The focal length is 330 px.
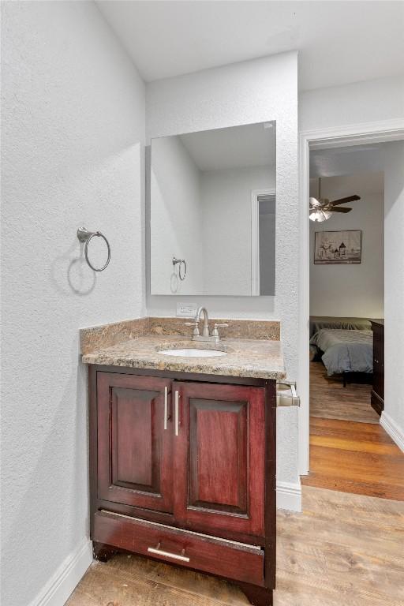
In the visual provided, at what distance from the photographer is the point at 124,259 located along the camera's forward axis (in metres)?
1.79

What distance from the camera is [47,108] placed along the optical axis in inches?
47.6

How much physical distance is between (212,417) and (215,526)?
41 cm

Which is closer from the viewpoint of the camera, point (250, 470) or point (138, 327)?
point (250, 470)

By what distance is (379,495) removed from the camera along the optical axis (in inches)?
76.3

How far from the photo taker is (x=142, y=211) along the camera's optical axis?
2008mm

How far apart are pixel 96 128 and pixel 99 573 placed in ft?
6.35

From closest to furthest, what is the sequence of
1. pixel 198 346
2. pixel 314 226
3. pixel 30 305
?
pixel 30 305, pixel 198 346, pixel 314 226

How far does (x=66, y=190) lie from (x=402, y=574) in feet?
6.87

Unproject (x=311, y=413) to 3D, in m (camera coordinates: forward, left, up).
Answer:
(3.14, -1.03, -1.05)

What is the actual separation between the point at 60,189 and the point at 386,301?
2.72m

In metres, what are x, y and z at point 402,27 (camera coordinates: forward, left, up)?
(1.62, -0.98, 1.35)

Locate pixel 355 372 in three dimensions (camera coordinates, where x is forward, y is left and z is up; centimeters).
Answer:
(405, -187, -85)

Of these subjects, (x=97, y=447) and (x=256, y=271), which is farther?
(x=256, y=271)

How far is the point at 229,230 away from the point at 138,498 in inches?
55.6

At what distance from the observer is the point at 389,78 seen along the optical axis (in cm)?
201

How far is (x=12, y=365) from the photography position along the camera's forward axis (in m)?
1.06

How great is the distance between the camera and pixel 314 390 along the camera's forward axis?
382 cm

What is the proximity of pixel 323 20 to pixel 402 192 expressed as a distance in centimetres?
146

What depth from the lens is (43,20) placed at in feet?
3.85

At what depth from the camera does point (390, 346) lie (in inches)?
111

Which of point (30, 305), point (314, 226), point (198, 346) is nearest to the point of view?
point (30, 305)

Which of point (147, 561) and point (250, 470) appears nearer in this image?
point (250, 470)
